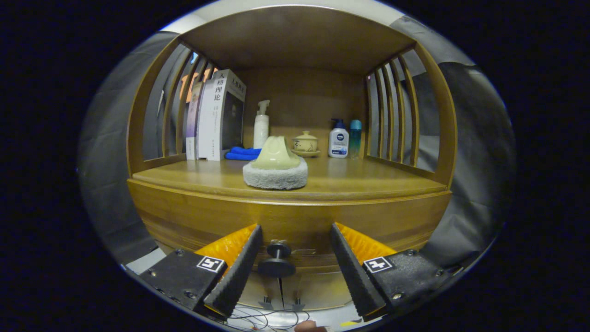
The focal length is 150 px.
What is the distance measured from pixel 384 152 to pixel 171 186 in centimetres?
47.2

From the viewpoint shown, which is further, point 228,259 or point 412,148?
point 412,148

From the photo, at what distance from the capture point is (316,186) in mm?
165

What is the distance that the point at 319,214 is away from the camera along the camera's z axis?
139 mm

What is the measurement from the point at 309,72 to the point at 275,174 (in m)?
0.48

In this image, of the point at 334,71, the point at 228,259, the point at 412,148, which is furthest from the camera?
the point at 334,71

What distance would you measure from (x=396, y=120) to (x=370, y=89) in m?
0.20

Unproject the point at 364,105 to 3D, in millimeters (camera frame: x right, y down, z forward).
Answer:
(230, -267, 444)

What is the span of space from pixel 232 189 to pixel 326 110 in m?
0.43

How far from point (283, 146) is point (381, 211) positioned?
0.451 ft

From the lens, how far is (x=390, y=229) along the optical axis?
150 mm

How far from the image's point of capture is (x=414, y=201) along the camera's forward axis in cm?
14.3

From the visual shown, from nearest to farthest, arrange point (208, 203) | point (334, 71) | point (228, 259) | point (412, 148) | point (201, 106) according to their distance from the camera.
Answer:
point (228, 259), point (208, 203), point (412, 148), point (201, 106), point (334, 71)

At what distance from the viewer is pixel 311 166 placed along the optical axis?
0.938 ft

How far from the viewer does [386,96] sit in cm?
31.5

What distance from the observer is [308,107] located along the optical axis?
450mm

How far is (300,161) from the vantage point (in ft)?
0.58

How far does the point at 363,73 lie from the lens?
1.262 ft

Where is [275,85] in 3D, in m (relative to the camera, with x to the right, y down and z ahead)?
(-0.076, -0.331, 0.425)

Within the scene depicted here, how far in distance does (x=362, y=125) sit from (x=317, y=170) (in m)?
0.33

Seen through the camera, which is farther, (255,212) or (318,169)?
(318,169)

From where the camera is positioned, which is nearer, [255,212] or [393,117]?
[255,212]

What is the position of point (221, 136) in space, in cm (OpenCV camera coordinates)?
(-18.1, -9.5, 31.4)
